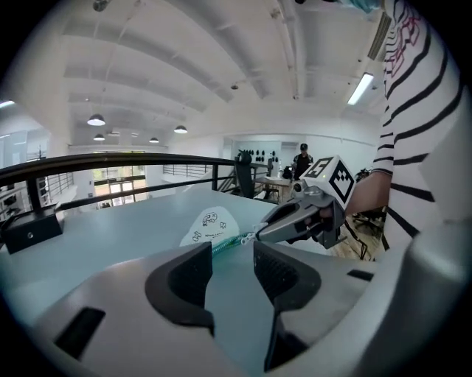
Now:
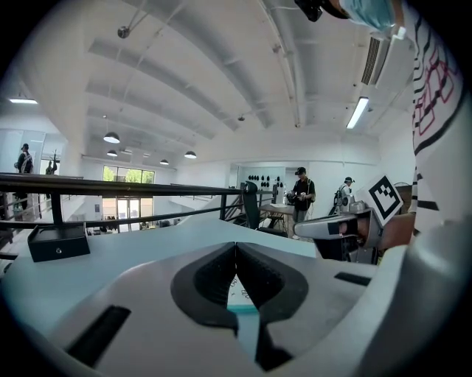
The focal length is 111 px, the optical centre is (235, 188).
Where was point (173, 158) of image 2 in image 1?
[163, 135]
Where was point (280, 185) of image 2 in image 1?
[275, 159]
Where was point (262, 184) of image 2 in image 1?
[256, 159]
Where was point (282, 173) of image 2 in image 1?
[278, 148]
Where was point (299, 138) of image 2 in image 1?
[296, 110]
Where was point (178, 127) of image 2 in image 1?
[166, 100]
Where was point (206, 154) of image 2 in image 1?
[197, 129]
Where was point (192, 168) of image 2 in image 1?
[183, 144]
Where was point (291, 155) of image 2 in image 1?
[288, 129]
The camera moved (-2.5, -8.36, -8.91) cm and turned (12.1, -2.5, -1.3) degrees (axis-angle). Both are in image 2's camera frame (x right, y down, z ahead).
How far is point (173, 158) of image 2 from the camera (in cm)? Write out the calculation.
Match in image 1: (163, 135)
Lens distortion: too large to triangulate
Depth ≈ 653.9 cm
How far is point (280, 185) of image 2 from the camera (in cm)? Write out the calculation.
Match in image 1: (275, 159)
Lens distortion: small
Without the rotation = (275, 159) rotated by (-12.1, 2.5, 1.3) degrees = (280, 184)
Parallax in y = 184 − 185 = -1 px, too small to triangulate
Depth ≈ 516.4 cm
